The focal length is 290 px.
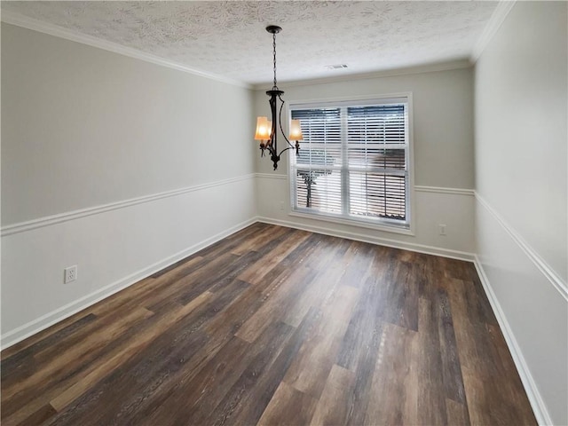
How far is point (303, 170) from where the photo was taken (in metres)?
4.86

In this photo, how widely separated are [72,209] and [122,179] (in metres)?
0.56

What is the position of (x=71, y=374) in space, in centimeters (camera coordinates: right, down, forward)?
(-143, 108, 192)

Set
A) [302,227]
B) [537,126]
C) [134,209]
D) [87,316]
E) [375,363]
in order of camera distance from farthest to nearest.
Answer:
[302,227]
[134,209]
[87,316]
[375,363]
[537,126]

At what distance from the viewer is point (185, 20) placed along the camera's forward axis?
7.33 ft

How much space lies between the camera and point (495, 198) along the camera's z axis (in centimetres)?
246

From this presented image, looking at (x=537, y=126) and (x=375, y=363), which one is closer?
(x=537, y=126)

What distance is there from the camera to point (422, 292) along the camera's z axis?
2871 millimetres

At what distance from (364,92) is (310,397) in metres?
3.74

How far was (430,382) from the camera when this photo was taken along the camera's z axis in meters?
1.79

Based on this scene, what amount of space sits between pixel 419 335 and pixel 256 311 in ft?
4.44

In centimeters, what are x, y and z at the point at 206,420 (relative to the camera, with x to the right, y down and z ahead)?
(-43, 115, 158)

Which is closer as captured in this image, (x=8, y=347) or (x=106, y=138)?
(x=8, y=347)

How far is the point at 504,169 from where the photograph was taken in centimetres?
215

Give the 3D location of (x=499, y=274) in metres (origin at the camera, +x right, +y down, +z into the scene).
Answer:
(1.81, 0.52, 2.40)

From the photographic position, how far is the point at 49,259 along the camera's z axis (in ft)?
7.91

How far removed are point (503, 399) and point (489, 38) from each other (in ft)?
9.04

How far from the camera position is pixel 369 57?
3193 mm

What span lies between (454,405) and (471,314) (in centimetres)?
108

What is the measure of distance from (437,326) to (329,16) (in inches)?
102

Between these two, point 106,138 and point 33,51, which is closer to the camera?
point 33,51

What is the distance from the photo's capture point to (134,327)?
7.85 ft

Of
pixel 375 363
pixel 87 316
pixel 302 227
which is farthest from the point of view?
pixel 302 227
